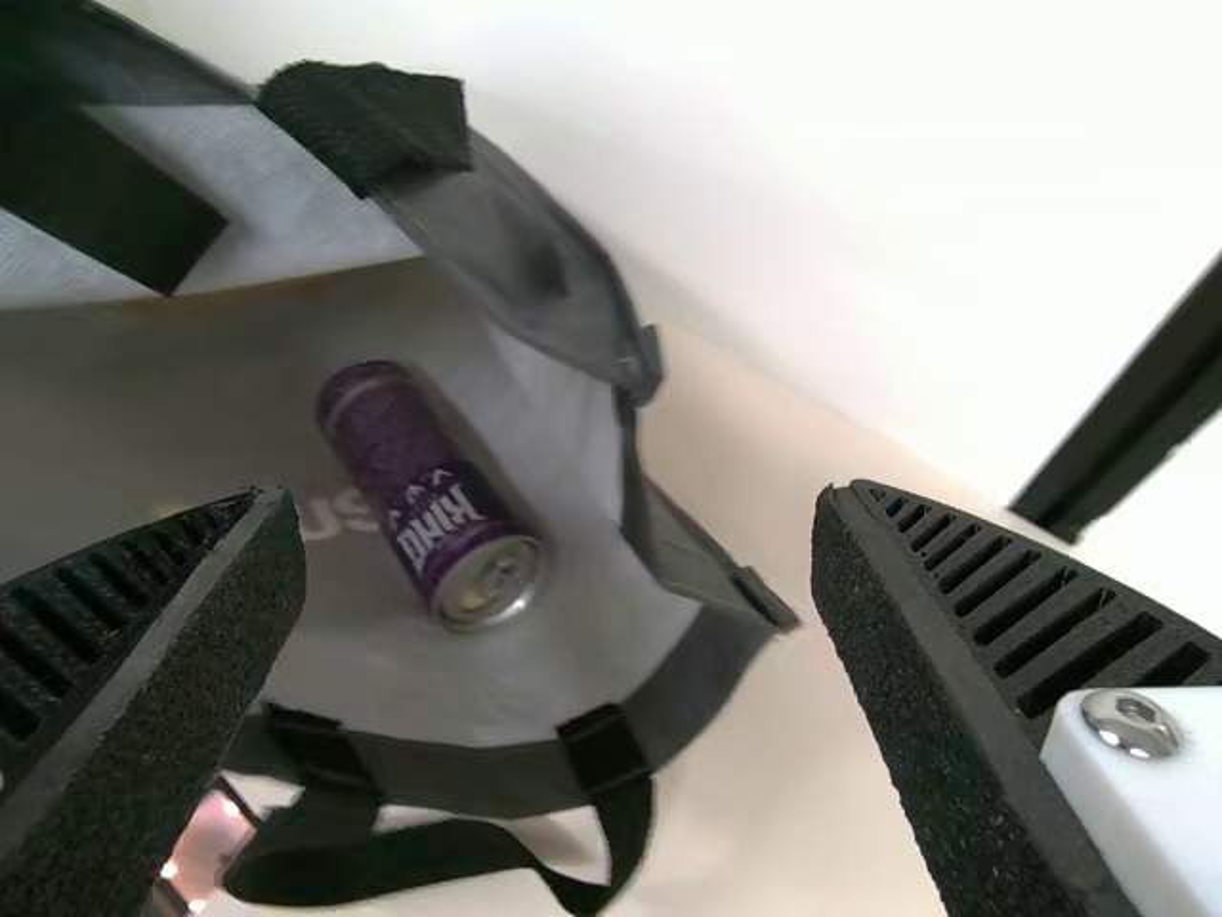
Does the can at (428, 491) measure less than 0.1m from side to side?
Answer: yep
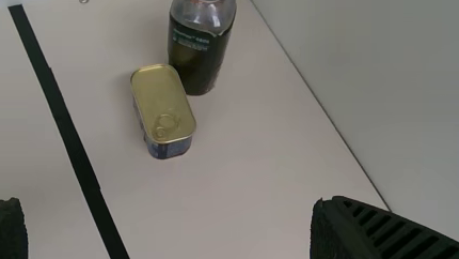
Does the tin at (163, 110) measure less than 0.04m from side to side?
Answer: nope
